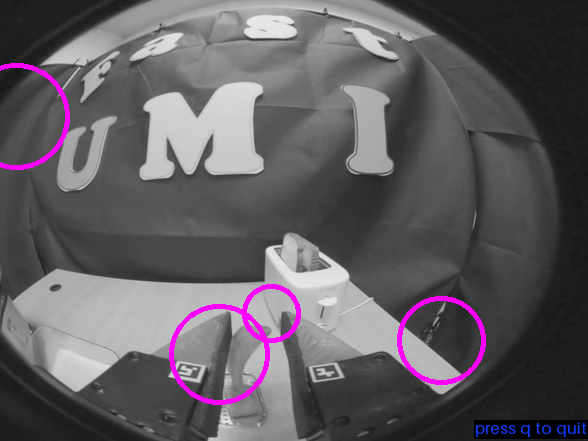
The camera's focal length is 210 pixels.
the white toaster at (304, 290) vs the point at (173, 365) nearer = the point at (173, 365)
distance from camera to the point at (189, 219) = 48 cm
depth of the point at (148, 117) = 41 cm
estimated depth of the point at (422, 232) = 58 cm
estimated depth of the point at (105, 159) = 40 cm
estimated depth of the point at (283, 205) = 50 cm
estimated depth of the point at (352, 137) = 47 cm
